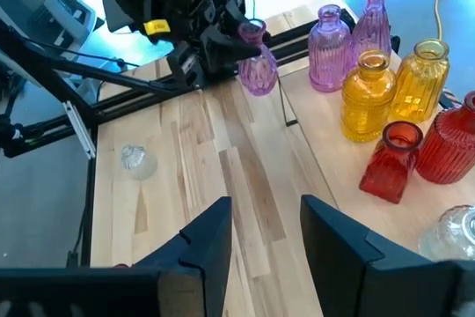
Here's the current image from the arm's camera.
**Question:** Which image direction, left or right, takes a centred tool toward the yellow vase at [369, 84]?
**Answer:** right

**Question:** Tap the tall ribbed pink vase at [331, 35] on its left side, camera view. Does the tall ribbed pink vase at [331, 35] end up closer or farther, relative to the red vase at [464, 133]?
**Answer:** closer

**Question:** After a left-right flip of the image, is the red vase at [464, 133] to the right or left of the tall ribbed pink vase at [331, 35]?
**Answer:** left

